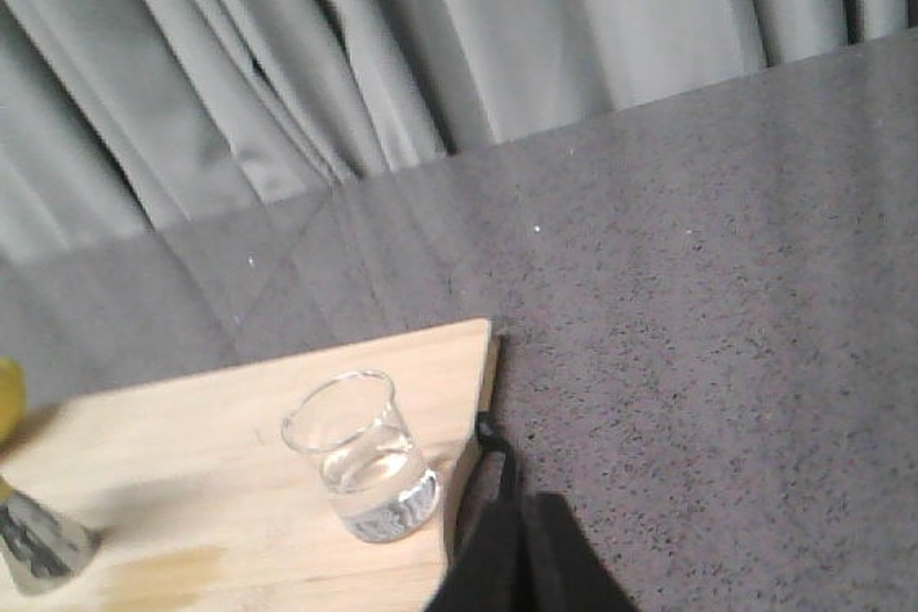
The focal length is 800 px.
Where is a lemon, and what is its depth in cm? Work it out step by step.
Position in the image: (12, 378)
Edges: (13, 360), (13, 429)
Size in the image = 429 - 360 = 69 px
Actual size ≈ 4.3 cm
Depth = focal length · actual size / size in the image = 800 · 4.3 / 69 = 49.9 cm
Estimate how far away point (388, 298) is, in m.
0.56
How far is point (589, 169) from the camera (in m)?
0.63
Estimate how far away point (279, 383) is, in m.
0.47
